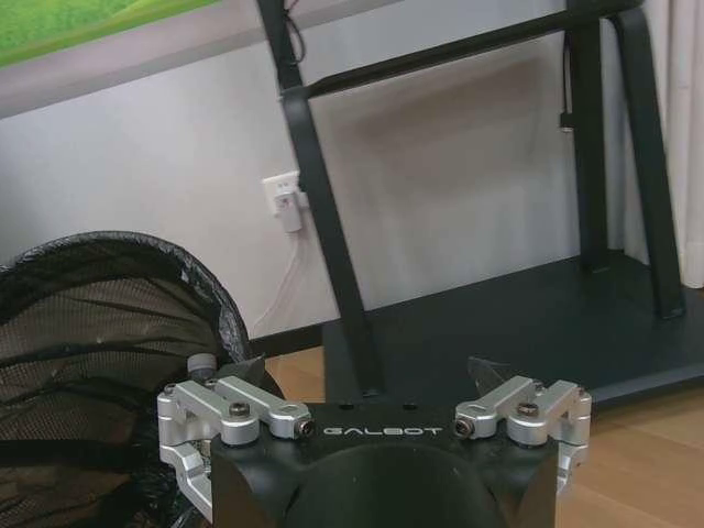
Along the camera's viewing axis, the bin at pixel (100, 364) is 36.3 cm out.
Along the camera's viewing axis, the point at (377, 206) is 96.2 cm out.
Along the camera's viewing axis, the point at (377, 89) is 86.3 cm out.
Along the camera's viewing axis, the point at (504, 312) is 86.0 cm out.
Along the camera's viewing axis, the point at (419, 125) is 90.0 cm out.
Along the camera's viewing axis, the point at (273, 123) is 89.4 cm out.
